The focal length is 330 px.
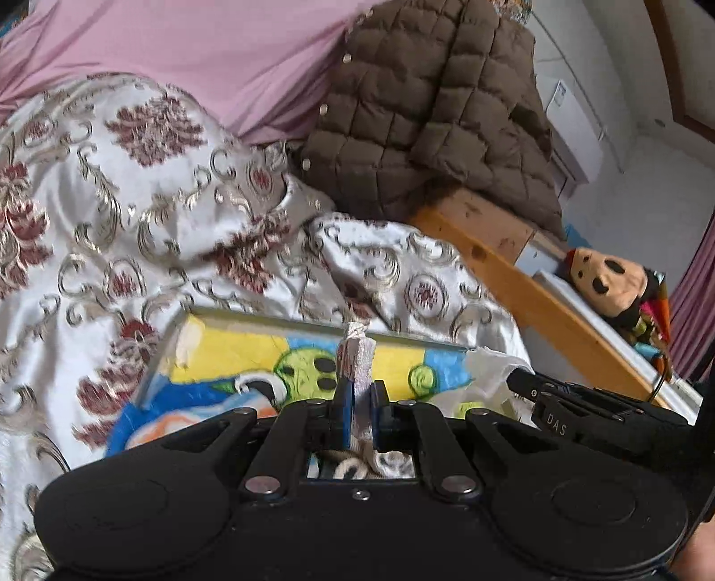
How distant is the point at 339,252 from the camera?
54.5cm

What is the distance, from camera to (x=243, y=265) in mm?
450

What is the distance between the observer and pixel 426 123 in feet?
1.961

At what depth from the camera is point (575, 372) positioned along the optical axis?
384 millimetres

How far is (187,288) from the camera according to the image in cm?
38.1

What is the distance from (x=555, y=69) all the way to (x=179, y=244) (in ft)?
5.908

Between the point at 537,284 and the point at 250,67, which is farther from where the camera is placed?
the point at 250,67

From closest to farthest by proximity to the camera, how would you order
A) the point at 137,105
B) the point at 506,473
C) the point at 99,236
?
the point at 506,473 → the point at 99,236 → the point at 137,105

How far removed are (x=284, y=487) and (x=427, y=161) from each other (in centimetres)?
58.4

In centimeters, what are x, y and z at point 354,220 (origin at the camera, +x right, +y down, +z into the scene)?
(-1.4, -16.4, 61.1)

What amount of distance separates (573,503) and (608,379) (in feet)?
1.353

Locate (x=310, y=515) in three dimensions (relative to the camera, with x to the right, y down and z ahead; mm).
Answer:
(-9, 38, 52)

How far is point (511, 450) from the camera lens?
0.225 ft

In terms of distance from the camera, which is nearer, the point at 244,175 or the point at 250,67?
the point at 244,175

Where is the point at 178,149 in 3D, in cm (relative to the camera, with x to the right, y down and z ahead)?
(-27.1, -23.5, 40.0)

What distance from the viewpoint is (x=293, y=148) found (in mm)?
816

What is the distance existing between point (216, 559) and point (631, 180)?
3150 millimetres

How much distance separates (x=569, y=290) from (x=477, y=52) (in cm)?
48.7

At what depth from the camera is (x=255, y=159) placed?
510 millimetres

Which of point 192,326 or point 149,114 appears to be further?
point 149,114

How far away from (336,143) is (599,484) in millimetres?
709

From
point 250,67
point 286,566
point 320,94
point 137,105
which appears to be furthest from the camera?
point 320,94

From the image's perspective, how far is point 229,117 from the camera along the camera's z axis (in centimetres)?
70.0
